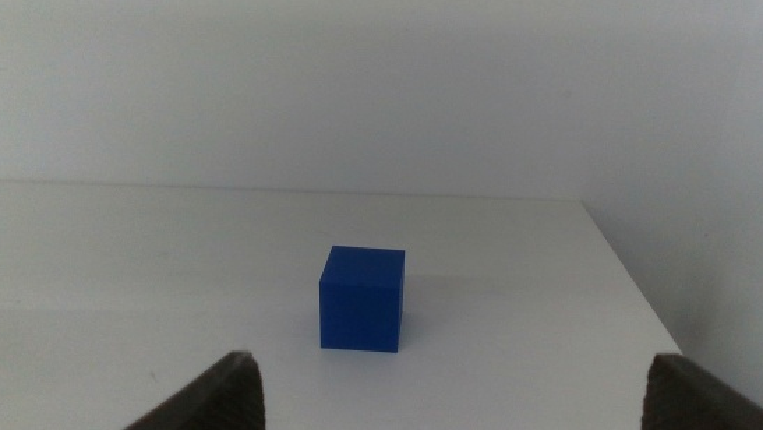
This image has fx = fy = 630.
**Question:** Is the gripper lined up with the blue cube seen at [361, 299] to within 0.05 m?
1: Yes
2: No
**Answer:** 2: No

**Question:** Compute the distance along the gripper's forward axis from the finger tips to the blue cube seen at [361, 299].
1: 0.45 m
2: 0.14 m
3: 0.79 m
4: 0.25 m
**Answer:** 4: 0.25 m

